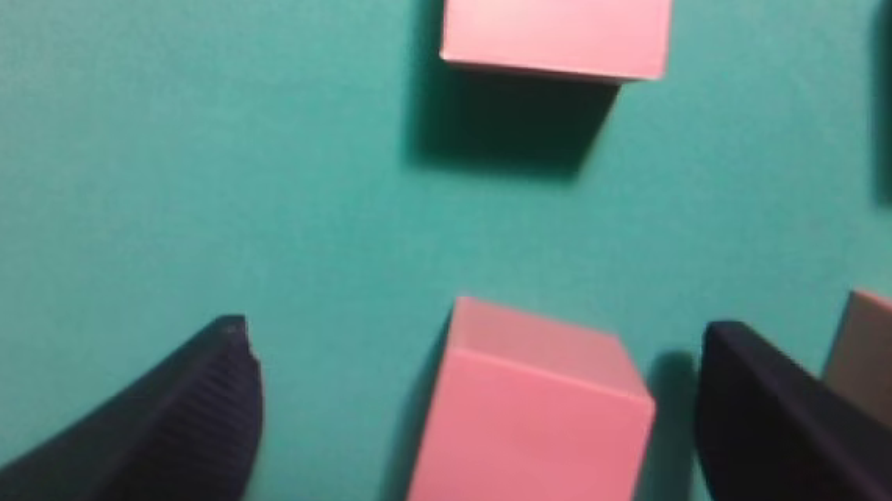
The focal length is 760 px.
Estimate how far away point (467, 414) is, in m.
0.103
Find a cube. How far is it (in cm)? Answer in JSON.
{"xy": [542, 409], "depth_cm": 10.2}
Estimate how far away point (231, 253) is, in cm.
13.9
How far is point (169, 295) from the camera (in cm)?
14.0
